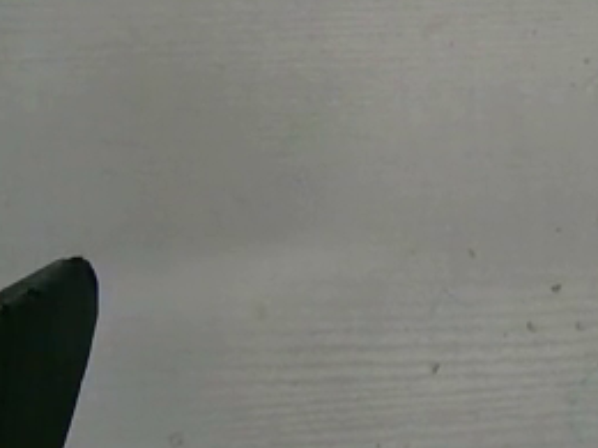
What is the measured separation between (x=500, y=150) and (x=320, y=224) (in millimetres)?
66

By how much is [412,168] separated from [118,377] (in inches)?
4.48

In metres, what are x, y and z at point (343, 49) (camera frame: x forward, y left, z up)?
(0.293, -0.015, 0.058)

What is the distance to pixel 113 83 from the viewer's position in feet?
0.938

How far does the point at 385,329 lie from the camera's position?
30.1 centimetres

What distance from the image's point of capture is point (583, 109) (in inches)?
11.96

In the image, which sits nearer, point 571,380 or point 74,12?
point 74,12

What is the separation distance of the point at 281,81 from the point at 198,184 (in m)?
0.042

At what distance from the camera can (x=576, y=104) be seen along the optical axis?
11.94 inches

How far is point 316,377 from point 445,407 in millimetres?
45

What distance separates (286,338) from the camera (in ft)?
0.977

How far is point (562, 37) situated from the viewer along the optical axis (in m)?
0.301

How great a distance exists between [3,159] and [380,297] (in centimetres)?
12.6

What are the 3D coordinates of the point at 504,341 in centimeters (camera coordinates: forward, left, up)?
(30.6, -7.1, -4.0)

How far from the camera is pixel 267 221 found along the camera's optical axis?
11.59 inches

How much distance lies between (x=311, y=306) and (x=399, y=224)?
1.54 inches

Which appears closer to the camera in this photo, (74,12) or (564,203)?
(74,12)

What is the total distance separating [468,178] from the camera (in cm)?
30.1

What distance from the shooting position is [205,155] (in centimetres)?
29.1

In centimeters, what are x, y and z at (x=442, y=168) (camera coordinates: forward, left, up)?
(30.0, -4.9, 1.9)
